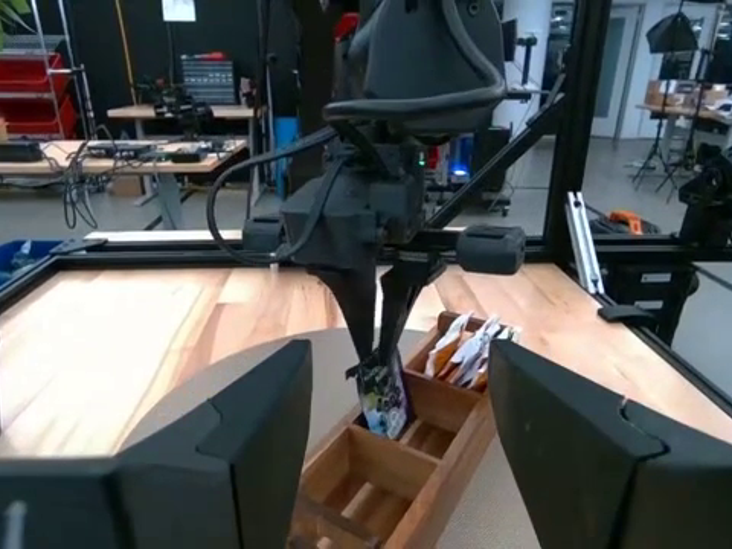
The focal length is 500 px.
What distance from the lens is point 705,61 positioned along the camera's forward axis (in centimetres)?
448.8

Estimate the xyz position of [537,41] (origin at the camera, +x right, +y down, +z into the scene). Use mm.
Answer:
(1339, -1816, 3865)

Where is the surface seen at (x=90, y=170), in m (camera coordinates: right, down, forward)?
(-1.027, -0.389, 1.815)

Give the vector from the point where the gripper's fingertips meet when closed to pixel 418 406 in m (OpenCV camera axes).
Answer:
(0.033, 0.084, 0.278)

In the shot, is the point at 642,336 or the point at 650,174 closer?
the point at 642,336

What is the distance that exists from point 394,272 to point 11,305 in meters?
0.53

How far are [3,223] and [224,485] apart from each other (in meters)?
4.14

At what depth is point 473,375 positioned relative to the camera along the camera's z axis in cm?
36.4

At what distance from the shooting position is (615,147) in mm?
4909

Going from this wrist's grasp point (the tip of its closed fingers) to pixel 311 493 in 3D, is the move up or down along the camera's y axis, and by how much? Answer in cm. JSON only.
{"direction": "down", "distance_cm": 11.0}

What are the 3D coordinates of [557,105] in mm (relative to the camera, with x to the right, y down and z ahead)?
(254, -223, 657)

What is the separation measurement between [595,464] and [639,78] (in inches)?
224.74

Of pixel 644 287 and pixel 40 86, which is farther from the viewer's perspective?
pixel 40 86

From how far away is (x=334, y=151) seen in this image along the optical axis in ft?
0.95

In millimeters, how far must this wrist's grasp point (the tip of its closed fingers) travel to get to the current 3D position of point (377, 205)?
156

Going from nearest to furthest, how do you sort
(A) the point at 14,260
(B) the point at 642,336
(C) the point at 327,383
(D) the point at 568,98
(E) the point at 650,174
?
(C) the point at 327,383, (B) the point at 642,336, (D) the point at 568,98, (A) the point at 14,260, (E) the point at 650,174

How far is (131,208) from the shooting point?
149.95 inches

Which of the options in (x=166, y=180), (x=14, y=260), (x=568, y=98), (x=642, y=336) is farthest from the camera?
(x=14, y=260)

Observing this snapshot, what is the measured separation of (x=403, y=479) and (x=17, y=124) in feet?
14.65

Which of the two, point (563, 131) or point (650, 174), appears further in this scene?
point (650, 174)

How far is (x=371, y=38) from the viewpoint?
21.8 centimetres

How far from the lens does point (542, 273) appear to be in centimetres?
70.7

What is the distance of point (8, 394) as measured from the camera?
1.401 ft

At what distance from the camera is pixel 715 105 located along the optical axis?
441.0 centimetres

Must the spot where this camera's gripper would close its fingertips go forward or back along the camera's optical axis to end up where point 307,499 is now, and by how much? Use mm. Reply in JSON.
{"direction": "forward", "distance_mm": 136}

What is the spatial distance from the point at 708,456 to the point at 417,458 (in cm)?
25.8

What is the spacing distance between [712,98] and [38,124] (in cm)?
575.7
